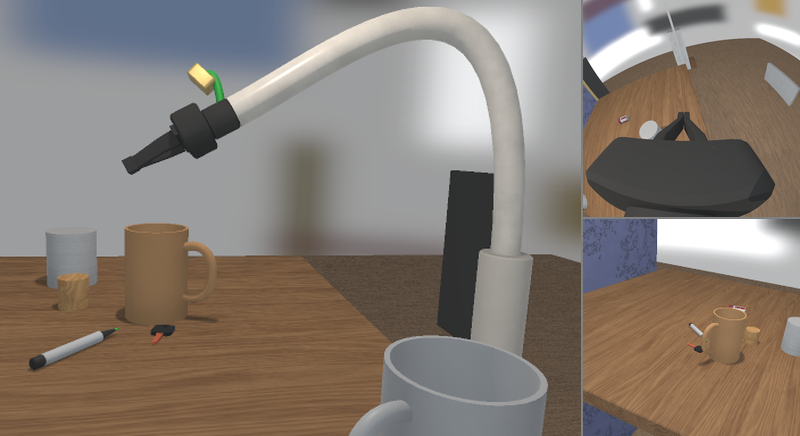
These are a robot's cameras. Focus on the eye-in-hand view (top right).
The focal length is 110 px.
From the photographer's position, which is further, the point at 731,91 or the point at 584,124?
the point at 731,91

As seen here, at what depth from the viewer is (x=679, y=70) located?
0.598m

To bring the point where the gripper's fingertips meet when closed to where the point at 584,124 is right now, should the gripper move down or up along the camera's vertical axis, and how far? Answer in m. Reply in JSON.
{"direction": "down", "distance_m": 0.107}

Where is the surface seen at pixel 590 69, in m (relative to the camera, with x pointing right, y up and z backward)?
(-1.948, 0.746, -1.271)

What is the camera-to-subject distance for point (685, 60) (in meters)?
2.287

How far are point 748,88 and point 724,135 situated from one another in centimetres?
100.4

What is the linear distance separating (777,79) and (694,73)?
1.742m

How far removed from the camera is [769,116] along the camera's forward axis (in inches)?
48.86

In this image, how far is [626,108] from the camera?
47.3 cm

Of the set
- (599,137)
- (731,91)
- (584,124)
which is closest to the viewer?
(599,137)

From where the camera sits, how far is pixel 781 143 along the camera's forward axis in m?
0.956

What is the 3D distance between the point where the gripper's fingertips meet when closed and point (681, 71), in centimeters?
47.4

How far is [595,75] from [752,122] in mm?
2839

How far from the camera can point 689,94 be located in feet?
1.421

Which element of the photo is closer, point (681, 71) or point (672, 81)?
point (672, 81)

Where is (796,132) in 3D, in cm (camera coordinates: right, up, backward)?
(151.1, -34.0, -94.3)

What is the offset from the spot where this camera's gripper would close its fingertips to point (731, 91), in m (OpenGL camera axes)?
(0.698, 0.308, -1.536)

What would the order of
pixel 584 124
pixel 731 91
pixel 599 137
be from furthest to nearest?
pixel 731 91, pixel 584 124, pixel 599 137

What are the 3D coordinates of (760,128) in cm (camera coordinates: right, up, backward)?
(91.4, -26.6, -116.8)

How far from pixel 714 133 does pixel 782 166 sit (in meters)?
0.997

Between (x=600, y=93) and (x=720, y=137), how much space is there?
2512 millimetres

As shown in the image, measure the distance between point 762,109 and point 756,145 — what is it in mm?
596

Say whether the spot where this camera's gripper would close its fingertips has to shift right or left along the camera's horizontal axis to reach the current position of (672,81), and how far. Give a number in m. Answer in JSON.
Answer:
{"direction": "left", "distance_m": 0.089}

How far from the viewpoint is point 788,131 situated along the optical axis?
3.290ft

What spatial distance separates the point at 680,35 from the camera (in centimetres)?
183.1

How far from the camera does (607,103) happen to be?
571mm
